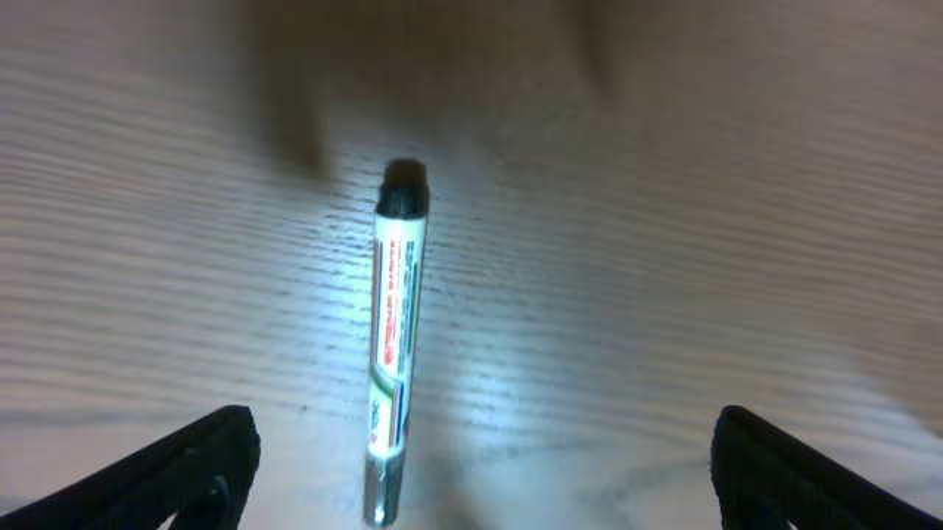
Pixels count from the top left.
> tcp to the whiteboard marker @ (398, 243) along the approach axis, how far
around 5.9 centimetres
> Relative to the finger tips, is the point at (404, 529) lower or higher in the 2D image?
lower
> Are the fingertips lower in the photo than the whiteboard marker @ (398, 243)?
yes
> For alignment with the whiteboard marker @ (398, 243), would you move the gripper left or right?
left
